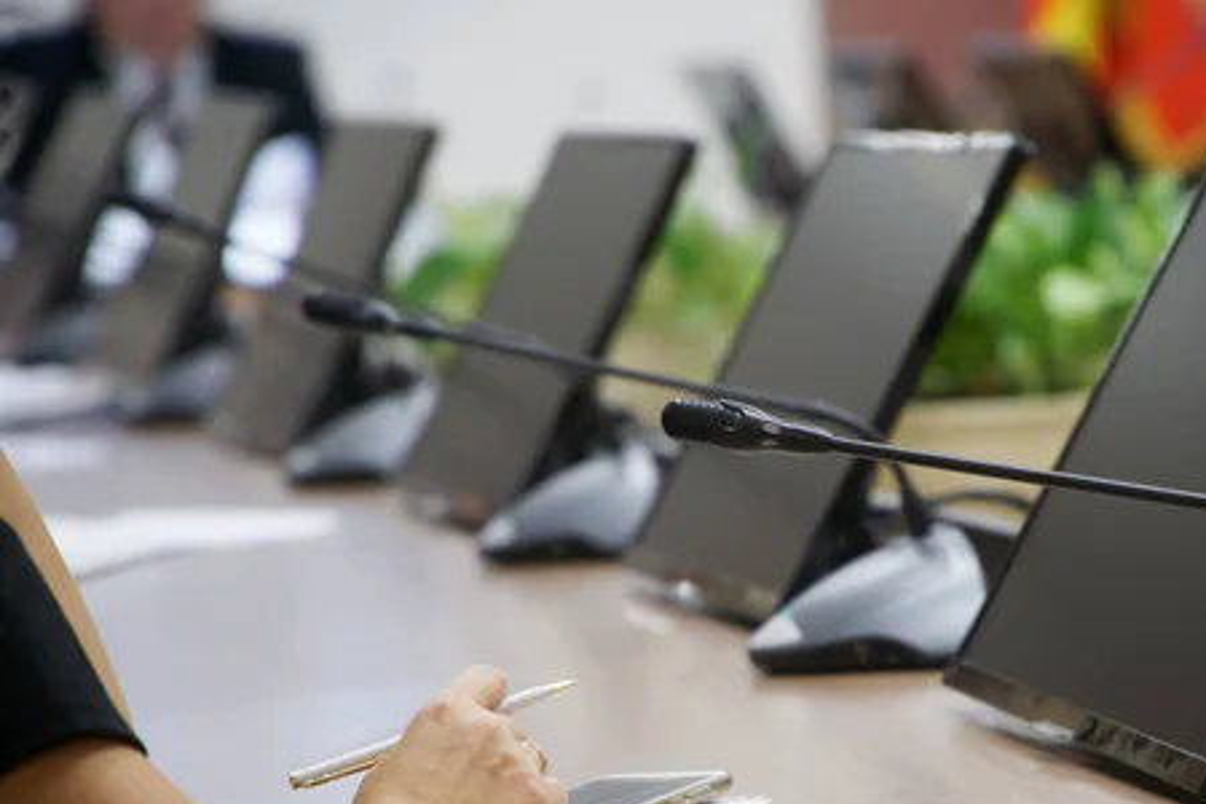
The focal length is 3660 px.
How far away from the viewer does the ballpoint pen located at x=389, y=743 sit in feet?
Its depth is about 5 ft.

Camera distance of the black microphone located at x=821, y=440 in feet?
5 ft, roughly.

